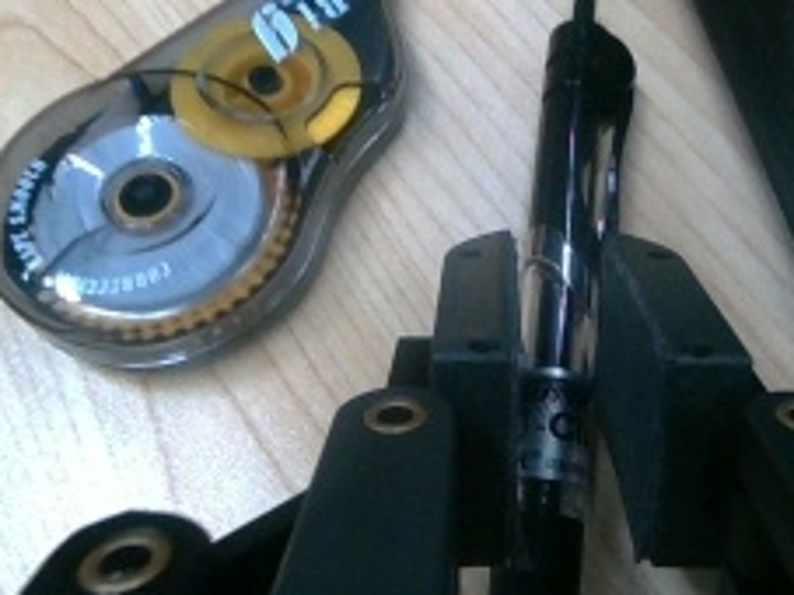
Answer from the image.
Prompt: If a hook dragged the correction tape at pixel (x=166, y=187) horizontally until it lined up with the picture's centre, would it move right or left?
Response: right

Prompt: From the camera's view, to catch the correction tape at pixel (x=166, y=187) before it topples sideways into the pen at pixel (x=589, y=68), put the support on its left or right side?
Response: right

